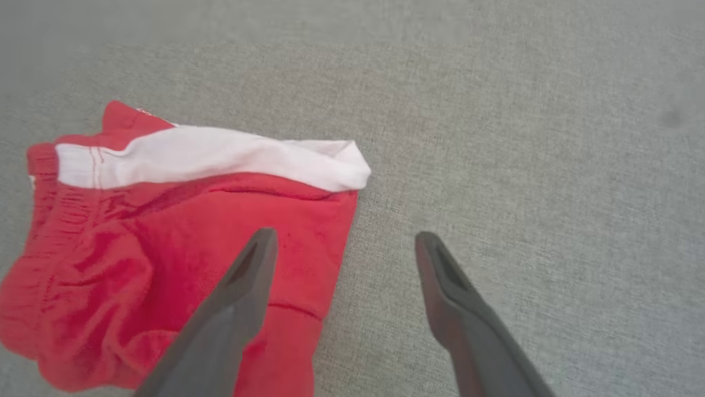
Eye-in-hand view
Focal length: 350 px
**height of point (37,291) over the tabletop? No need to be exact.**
approximately 6 centimetres

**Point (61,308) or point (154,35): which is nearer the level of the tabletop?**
point (154,35)

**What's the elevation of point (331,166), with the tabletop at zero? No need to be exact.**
approximately 3 centimetres

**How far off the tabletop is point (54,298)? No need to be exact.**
approximately 6 centimetres

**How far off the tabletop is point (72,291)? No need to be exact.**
approximately 6 centimetres

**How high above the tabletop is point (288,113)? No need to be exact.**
approximately 0 centimetres

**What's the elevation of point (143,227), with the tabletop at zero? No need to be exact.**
approximately 4 centimetres

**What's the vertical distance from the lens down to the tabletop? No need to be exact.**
approximately 18 centimetres

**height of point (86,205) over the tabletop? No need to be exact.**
approximately 4 centimetres

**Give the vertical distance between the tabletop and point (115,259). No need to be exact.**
approximately 5 centimetres

